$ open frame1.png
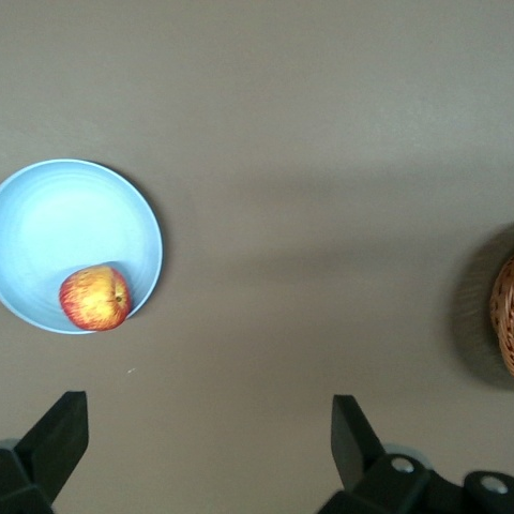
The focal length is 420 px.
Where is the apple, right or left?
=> left
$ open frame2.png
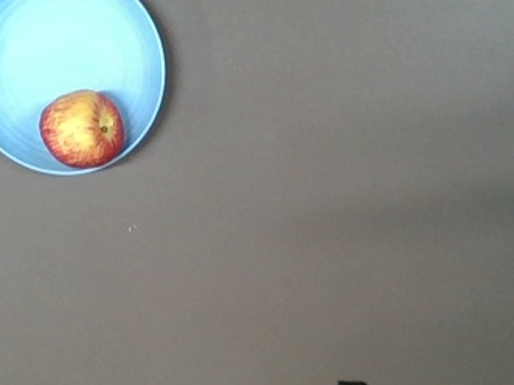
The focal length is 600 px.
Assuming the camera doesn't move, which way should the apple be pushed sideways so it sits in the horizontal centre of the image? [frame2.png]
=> right
